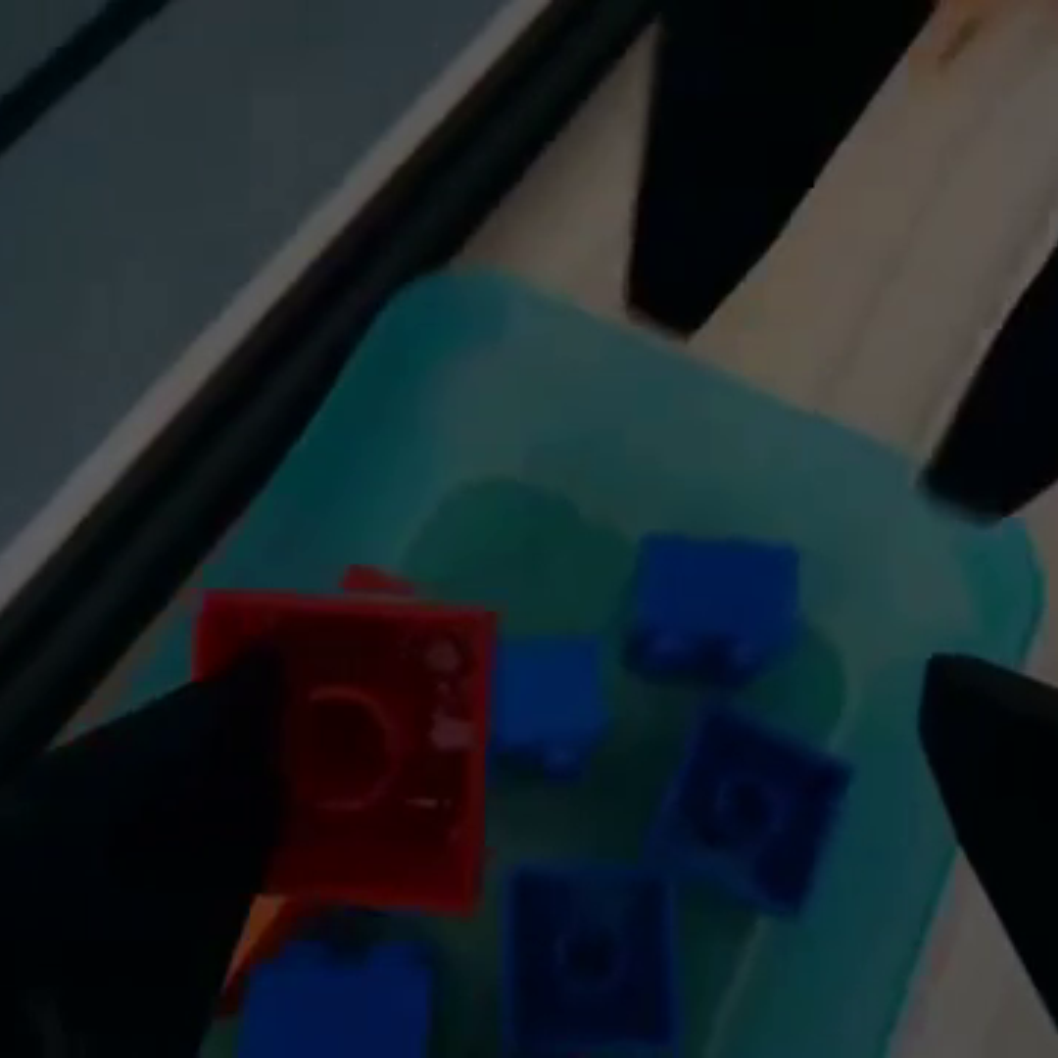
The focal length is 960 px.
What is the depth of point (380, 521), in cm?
21.3
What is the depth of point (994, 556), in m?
0.164
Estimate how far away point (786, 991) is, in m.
0.191
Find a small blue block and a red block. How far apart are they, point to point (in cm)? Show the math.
Small blue block: at (718, 586), depth ≈ 18.9 cm
Red block: at (386, 659), depth ≈ 9.9 cm
Offset across the image ≈ 5.2 cm
Depth offset = 18.9 - 9.9 = 9.0 cm
Straight-line distance = √(offset across the image² + depth offset²) = √(5.2² + 9.0²) = 10.4 cm
